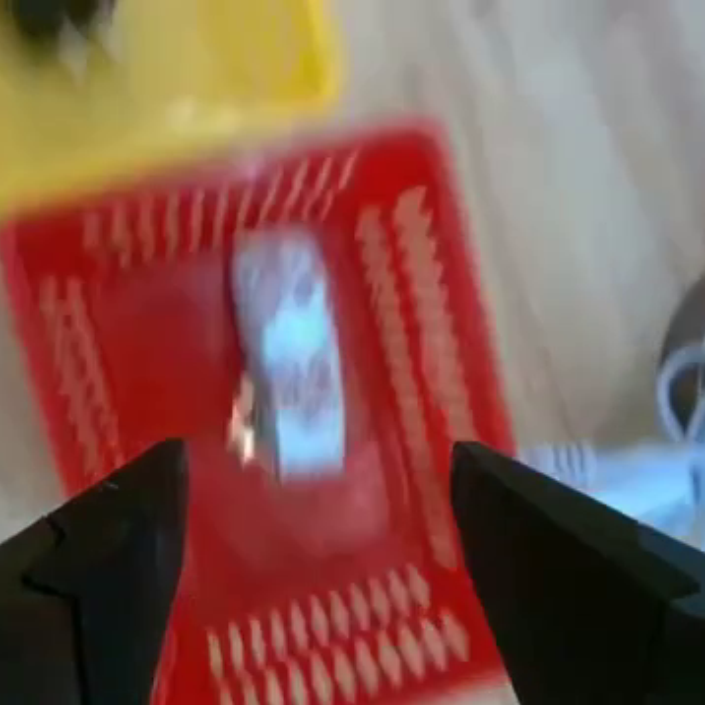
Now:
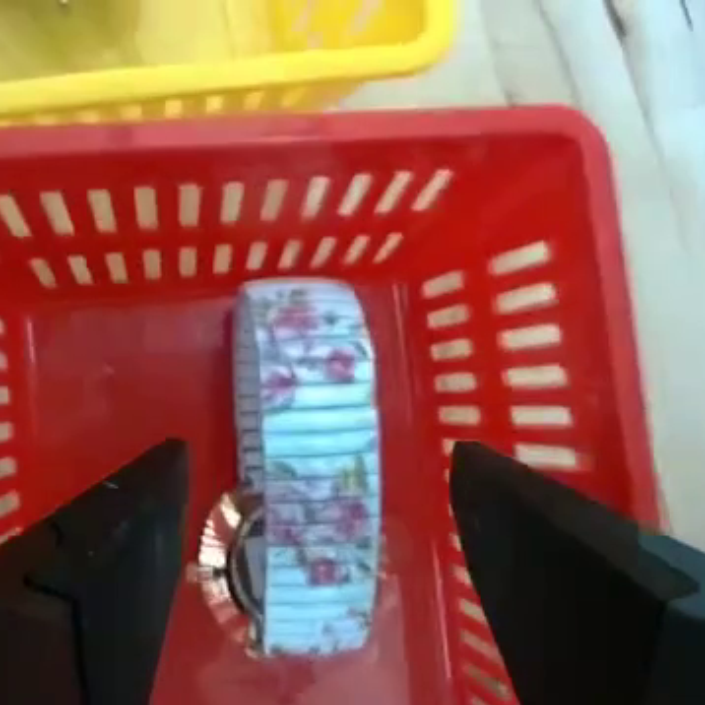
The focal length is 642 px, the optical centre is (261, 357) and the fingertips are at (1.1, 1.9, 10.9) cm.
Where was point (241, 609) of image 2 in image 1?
[264, 456]
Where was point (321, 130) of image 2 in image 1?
[267, 158]
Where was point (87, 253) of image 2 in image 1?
[141, 245]
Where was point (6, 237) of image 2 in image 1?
[95, 246]
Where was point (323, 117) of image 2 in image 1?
[267, 150]
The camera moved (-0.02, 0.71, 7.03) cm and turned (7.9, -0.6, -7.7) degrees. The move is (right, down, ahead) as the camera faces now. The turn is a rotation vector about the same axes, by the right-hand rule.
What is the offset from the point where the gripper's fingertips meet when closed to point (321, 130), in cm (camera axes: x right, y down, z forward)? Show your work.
Match in image 1: (267, 158)
Lens distortion: small
Corrected for the turn = (267, 158) rotated by (-7.9, 0.6, 7.7) degrees = (293, 254)
Disparity in y = 254 - 130 = 124 px
Pixels from centre = 254 - 357 = -103 px
Depth = (focal length * move down - pixels from centre * move ahead) / disparity = (642 * 0.71 - (-103) * 7.03) / 124 = (455.82 - (-724.09)) / 124 = 1179.91 / 124 = 9.5 cm
Right of the camera = (x - centre x) * depth / focal length = (321 - 261) * 9.5 / 642 = 0.9 cm
Down from the camera = (y - centre y) * depth / focal length = (130 - 357) * 9.5 / 642 = -3.4 cm
Offset = (right, down, depth) - fingertips = (0.9, -3.4, 9.5) - (1.1, 1.9, 10.9) = (-0.2, -5.3, -1.4) cm
Between the fingers? no
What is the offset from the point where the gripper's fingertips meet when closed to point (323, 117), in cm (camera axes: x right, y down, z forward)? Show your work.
Match in image 1: (267, 150)
Lens distortion: small
Corrected for the turn = (267, 150) rotated by (-7.9, 0.6, 7.7) degrees = (294, 247)
Disparity in y = 247 - 117 = 130 px
Pixels from centre = 247 - 357 = -110 px
Depth = (focal length * move down - pixels from centre * move ahead) / disparity = (642 * 0.71 - (-110) * 7.03) / 130 = (455.82 - (-773.3)) / 130 = 1229.12 / 130 = 9.5 cm
Right of the camera = (x - centre x) * depth / focal length = (323 - 261) * 9.5 / 642 = 0.9 cm
Down from the camera = (y - centre y) * depth / focal length = (117 - 357) * 9.5 / 642 = -3.6 cm
Offset = (right, down, depth) - fingertips = (0.9, -3.6, 9.5) - (1.1, 1.9, 10.9) = (-0.2, -5.5, -1.4) cm
Between the fingers? no
